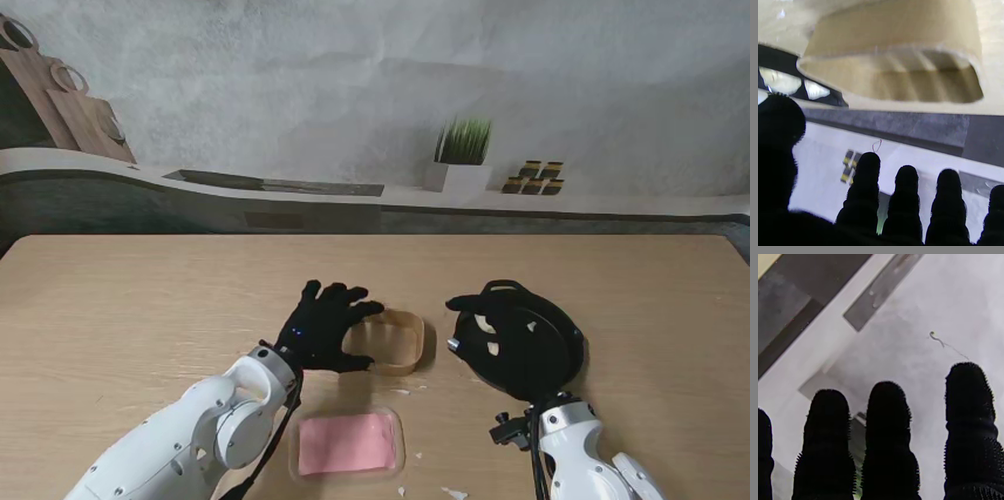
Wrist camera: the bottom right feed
1. What is the distance between the camera and the spot at (779,446)? In cm, please.
45.1 centimetres
2. Please tell me the depth of the spot at (930,285) as seen from the camera. In cm, please.
51.4 centimetres
3. Depth reading at the spot at (957,317)? In cm, please.
51.5 centimetres
4. The spot at (858,257) — depth? In cm, please.
50.1 centimetres
5. In this image, is the spot at (975,291) over 110 centimetres away from the camera? (Y/N)
N
